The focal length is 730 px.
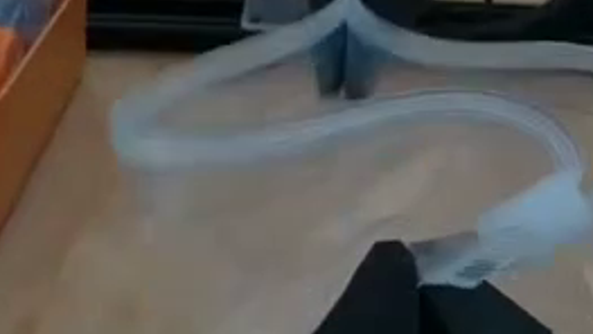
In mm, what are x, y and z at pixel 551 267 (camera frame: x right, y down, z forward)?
(132, 52, 371)

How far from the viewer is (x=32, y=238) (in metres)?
0.38

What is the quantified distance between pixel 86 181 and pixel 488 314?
36.8 cm

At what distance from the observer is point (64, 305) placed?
0.34 metres

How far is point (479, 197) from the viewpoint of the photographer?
1.364 ft

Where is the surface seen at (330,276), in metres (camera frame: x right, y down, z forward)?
(0.017, 0.054, 0.363)

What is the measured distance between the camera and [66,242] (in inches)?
14.89

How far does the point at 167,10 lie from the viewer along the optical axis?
572mm

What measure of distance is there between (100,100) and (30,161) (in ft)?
0.29

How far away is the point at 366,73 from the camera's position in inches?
5.44

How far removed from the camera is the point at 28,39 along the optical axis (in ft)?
1.55

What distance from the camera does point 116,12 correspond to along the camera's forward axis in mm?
563

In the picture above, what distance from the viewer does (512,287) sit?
357mm

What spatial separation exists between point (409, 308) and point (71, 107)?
0.43m

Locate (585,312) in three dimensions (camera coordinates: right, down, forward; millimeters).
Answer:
(140, 70, 345)
